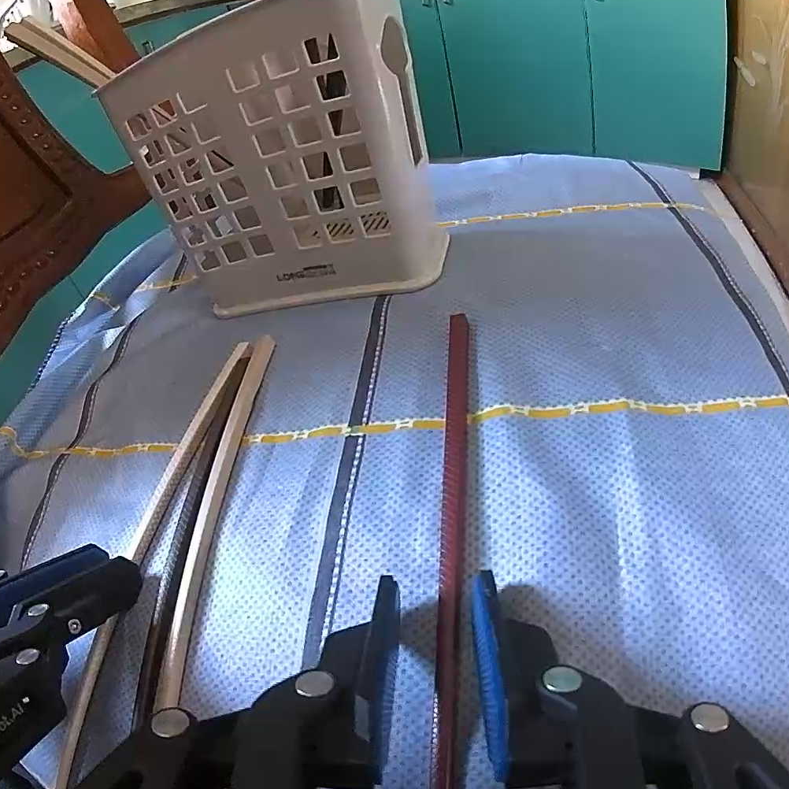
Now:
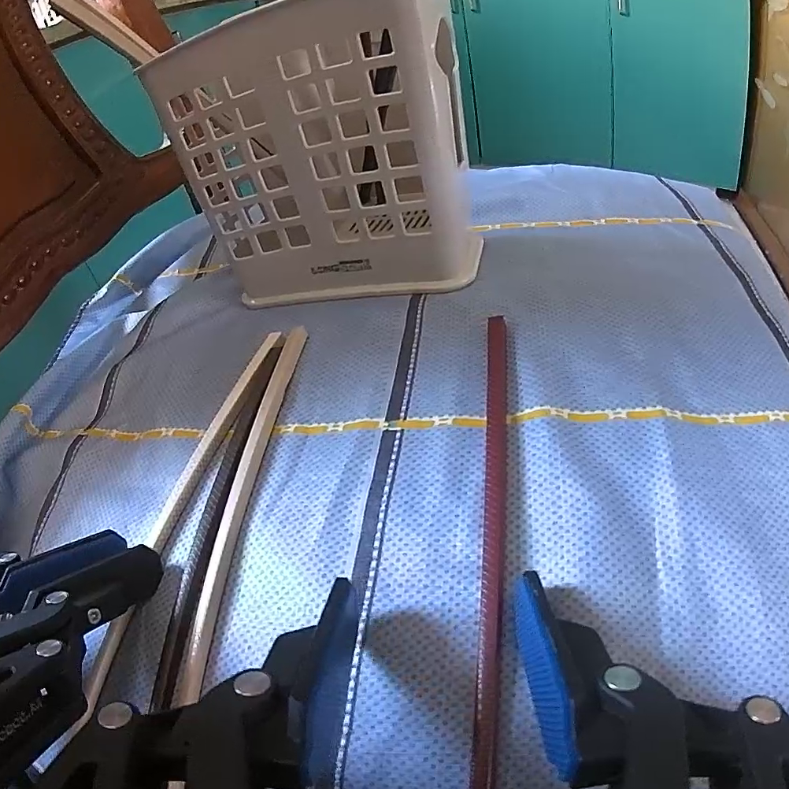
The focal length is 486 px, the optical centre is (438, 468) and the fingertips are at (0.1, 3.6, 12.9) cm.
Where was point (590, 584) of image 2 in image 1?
[548, 585]
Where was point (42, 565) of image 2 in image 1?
[28, 580]
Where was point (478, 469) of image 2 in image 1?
[437, 471]
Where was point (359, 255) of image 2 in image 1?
[322, 260]
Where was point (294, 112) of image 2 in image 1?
[246, 123]
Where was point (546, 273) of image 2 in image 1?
[513, 266]
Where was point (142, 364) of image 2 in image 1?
[120, 380]
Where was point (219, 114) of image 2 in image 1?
[177, 130]
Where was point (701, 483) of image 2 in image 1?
[665, 476]
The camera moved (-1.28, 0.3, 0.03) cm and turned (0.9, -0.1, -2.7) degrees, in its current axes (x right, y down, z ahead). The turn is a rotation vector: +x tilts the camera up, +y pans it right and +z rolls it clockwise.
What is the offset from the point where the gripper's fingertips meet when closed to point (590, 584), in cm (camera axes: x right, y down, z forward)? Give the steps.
In image 1: (548, 585)
Lens distortion: small
Without the rotation = (548, 585) rotated by (-0.9, 0.1, 2.7) degrees = (543, 598)
Parallax in x = 543 - 590 = -47 px
Pixels from centre = 543 - 438 = 105 px
Depth = (focal length * move right - pixels from centre * move ahead) / parallax = (486 * (-1.28) - 105 * 0.03) / (-47) = (-622.08 - 3.15) / (-47) = -625.23 / (-47) = 13.3 cm
Right of the camera ≈ 4.4 cm
Down from the camera ≈ 3.4 cm
Offset = (right, down, depth) - fingertips = (4.4, 3.4, 13.3) - (0.1, 3.6, 12.9) = (4.3, -0.2, 0.4) cm
Would the fingertips close on that exact spot? maybe
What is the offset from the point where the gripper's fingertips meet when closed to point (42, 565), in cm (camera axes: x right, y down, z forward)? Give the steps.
In image 1: (28, 580)
Lens distortion: too large to triangulate
Estimated depth ≈ 11.6 cm
Right of the camera ≈ -12.9 cm
Down from the camera ≈ 3.2 cm
Offset = (right, down, depth) - fingertips = (-12.9, 3.2, 11.6) - (0.1, 3.6, 12.9) = (-13.0, -0.4, -1.3) cm
Would the fingertips close on that exact spot? no
